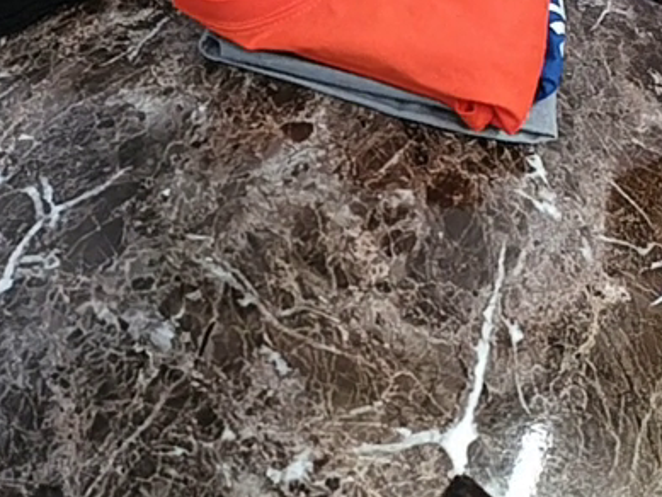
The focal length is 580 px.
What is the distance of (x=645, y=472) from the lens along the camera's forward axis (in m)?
0.23

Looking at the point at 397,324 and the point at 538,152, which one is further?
the point at 538,152

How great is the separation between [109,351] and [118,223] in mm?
67

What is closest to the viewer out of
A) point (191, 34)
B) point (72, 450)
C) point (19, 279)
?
point (72, 450)

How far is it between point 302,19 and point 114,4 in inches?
6.29

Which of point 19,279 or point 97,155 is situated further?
point 97,155

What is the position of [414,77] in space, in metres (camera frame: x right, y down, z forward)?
(0.044, -0.086, 0.286)

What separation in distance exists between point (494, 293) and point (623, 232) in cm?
9.3

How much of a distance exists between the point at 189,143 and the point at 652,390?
0.875ft

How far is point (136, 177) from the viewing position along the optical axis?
0.28 meters

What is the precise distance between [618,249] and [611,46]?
0.600ft

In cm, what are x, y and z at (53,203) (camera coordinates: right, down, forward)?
(-14.0, -2.2, 27.1)

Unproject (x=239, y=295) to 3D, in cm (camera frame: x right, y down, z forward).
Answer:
(-4.1, 2.1, 25.6)

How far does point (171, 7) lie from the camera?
36.2 cm

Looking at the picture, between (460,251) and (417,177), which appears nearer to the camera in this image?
(460,251)

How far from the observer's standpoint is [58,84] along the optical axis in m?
0.32

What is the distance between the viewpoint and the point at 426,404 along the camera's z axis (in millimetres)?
238

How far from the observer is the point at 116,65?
32.8 cm

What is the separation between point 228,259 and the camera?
10.46 inches

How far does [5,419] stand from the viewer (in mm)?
213

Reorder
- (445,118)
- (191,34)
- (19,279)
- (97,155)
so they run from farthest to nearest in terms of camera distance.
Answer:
(191,34)
(445,118)
(97,155)
(19,279)

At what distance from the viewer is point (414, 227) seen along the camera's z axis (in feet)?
0.93

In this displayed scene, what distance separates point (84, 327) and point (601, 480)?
237mm
